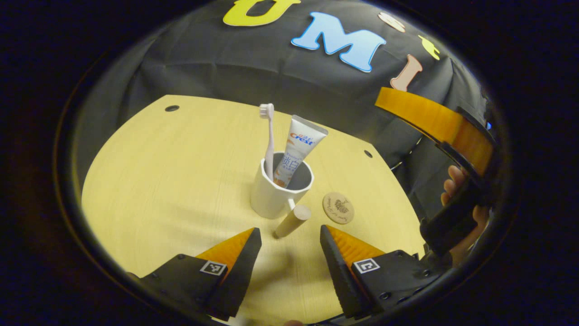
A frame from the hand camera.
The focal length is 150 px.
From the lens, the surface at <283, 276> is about 17.2 centimetres away.
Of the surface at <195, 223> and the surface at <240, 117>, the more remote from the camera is the surface at <240, 117>.
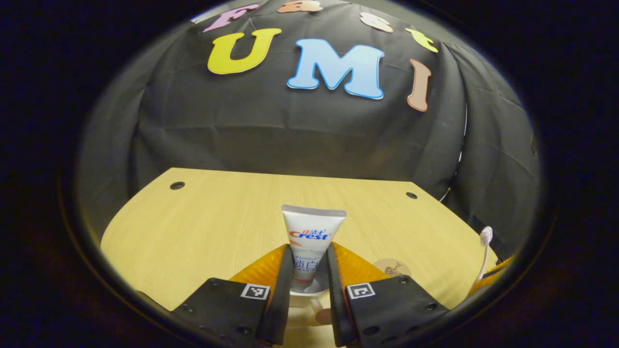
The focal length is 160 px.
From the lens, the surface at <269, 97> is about 45.7 centimetres away.
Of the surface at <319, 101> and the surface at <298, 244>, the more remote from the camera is the surface at <319, 101>.
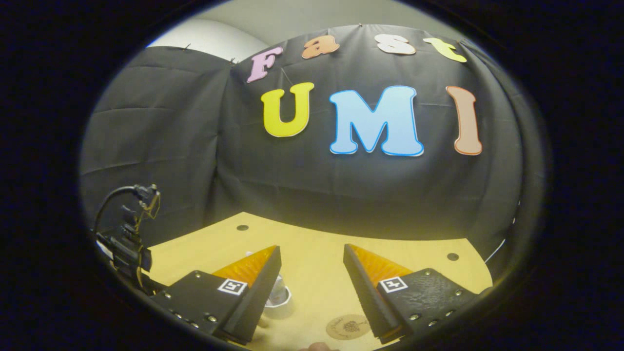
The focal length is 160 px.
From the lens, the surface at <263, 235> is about 53.6 centimetres away.
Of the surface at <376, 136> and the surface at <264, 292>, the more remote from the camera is the surface at <376, 136>.
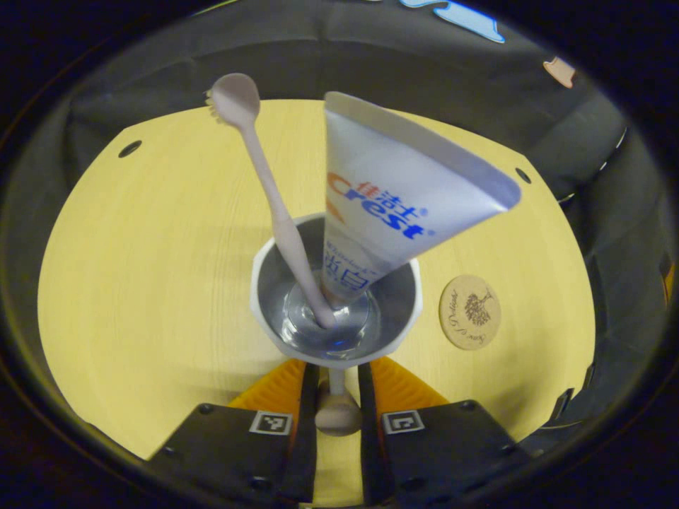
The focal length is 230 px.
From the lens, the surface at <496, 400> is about 16.5 centimetres away.
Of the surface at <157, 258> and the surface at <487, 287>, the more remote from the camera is the surface at <487, 287>.
